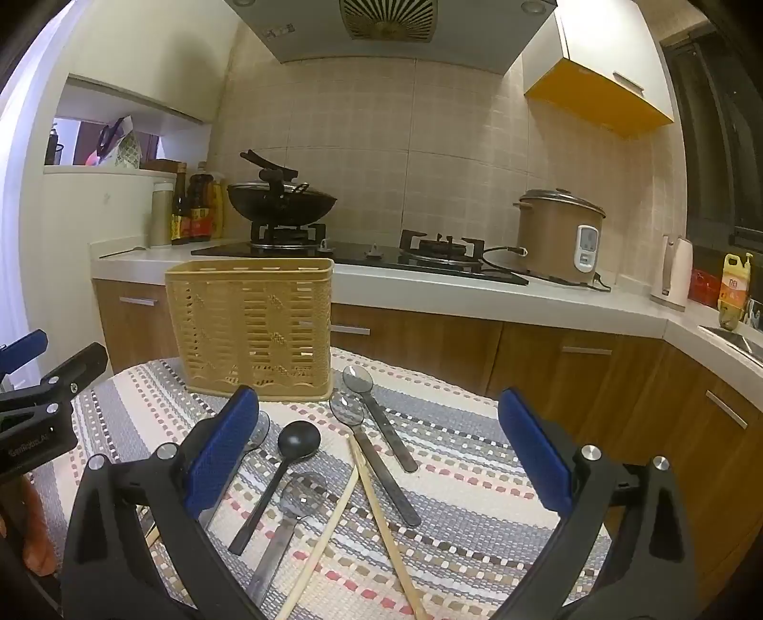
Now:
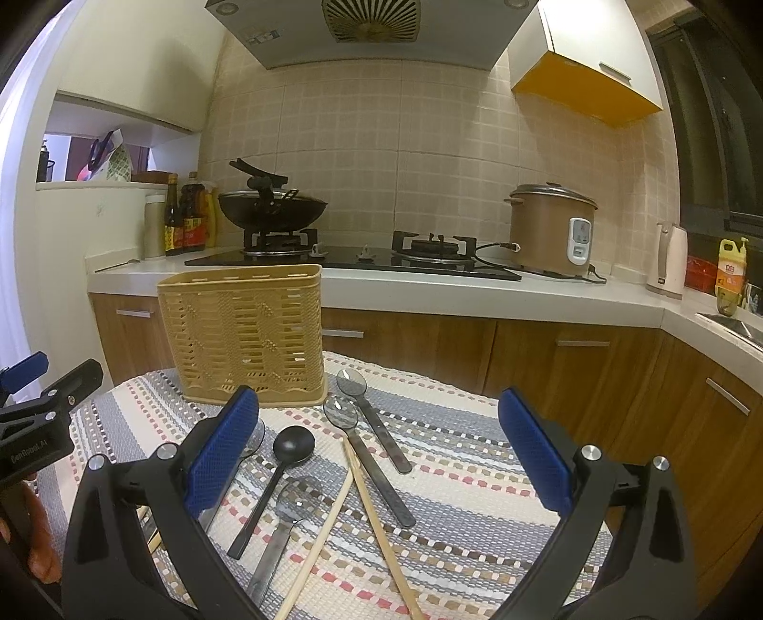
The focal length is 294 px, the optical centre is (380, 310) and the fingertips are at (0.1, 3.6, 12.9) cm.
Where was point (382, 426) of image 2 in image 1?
[388, 424]
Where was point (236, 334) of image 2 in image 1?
[244, 325]
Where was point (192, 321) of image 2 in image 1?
[199, 310]
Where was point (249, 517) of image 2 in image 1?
[252, 512]
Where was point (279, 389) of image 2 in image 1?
[285, 383]
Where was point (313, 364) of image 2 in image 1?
[320, 359]
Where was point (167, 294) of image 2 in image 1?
[174, 283]
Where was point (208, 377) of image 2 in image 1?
[212, 368]
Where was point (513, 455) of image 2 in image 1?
[516, 457]
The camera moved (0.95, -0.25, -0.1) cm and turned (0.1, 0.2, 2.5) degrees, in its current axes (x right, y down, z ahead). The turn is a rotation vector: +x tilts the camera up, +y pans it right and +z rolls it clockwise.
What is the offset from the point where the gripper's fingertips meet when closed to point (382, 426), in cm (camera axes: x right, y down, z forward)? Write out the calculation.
Match in image 1: (388, 424)
Lens distortion: small
With the camera's turn undone = (388, 424) rotated by (-0.1, -0.2, -2.5) degrees = (392, 424)
Shift in x = 392 - 382 = 10 px
Pixels from centre = 392 - 380 = 12 px
Depth = (focal length · move right - pixels from centre · move ahead) / shift = (294 · 0.95 - 12 · (-0.1)) / 10 = (279.3 - (-1.2)) / 10 = 280.5 / 10 = 28.1 cm
Right of the camera ≈ 0.3 cm
Down from the camera ≈ 11.7 cm
From the fingertips = (right, down, depth) - fingertips = (0.3, 11.7, 28.1) - (0.1, 3.6, 12.9) = (0.2, 8.1, 15.2) cm
If I closed now, would that point be between the fingertips? no
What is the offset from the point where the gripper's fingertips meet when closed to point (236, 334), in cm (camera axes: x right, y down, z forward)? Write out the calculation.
Match in image 1: (244, 325)
Lens distortion: small
With the camera's turn undone = (244, 325) rotated by (-0.1, -0.2, -2.5) degrees = (244, 331)
Shift in x = 244 - 236 = 8 px, too small to triangulate
Depth by eye ≈ 27.4 cm
Right of the camera ≈ -14.6 cm
Down from the camera ≈ 2.4 cm
From the fingertips = (right, down, depth) - fingertips = (-14.6, 2.4, 27.4) - (0.1, 3.6, 12.9) = (-14.7, -1.2, 14.5) cm
If I closed now, would that point be between the fingertips? no
